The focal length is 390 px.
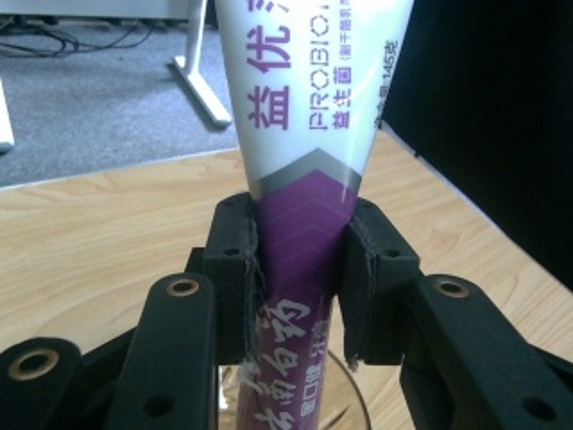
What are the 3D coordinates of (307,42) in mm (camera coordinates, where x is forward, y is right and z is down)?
(77, 4, -34)

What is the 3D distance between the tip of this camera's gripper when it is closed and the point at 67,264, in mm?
222

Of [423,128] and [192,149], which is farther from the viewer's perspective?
[192,149]

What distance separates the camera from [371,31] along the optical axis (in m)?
0.078

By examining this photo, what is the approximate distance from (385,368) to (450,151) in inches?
40.69

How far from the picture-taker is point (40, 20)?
1.556m

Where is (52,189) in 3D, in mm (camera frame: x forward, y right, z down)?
(307, -193, -22)

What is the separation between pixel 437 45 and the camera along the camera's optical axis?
44.50 inches

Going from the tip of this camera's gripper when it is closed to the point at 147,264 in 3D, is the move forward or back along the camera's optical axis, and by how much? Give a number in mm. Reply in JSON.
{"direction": "forward", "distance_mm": 173}

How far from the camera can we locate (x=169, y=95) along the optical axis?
151.6 centimetres

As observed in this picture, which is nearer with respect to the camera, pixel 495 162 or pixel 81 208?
pixel 81 208

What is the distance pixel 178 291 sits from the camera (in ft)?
0.235

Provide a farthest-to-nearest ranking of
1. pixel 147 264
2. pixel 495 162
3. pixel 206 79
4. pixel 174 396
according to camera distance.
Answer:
pixel 206 79 > pixel 495 162 > pixel 147 264 > pixel 174 396

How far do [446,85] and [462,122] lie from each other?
0.117m

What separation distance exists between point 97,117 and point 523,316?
135.9cm

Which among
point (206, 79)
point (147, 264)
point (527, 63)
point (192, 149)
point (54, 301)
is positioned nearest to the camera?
point (54, 301)

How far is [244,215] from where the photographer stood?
3.66 inches

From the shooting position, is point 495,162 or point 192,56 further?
point 192,56

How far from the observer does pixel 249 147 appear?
0.085 meters

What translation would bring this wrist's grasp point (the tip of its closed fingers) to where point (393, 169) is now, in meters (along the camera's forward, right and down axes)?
(0.358, 0.123, -0.056)

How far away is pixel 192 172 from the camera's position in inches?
14.52

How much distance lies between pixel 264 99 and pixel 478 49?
46.23 inches

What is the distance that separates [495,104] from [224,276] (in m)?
1.170

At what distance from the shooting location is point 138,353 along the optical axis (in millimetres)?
55

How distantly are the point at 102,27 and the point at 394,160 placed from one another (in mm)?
1809

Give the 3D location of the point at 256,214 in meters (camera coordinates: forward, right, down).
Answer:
(0.091, -0.007, 0.000)

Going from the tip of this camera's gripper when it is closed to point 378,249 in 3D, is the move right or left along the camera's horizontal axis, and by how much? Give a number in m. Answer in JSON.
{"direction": "right", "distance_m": 0.017}
